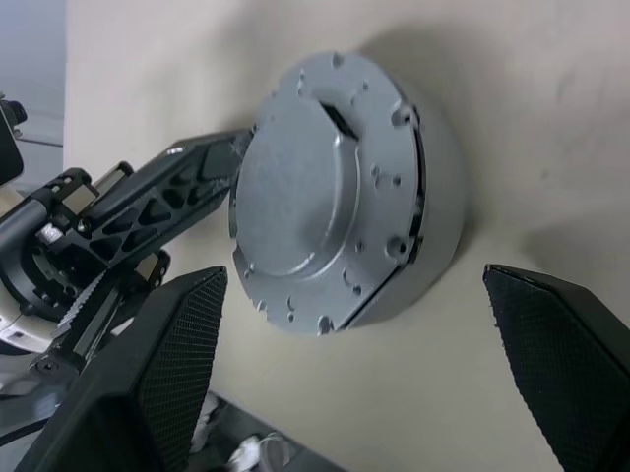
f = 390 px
Operator: Give me the width of the round motor housing, please. Give it in millimetres.
Robot: 81 mm
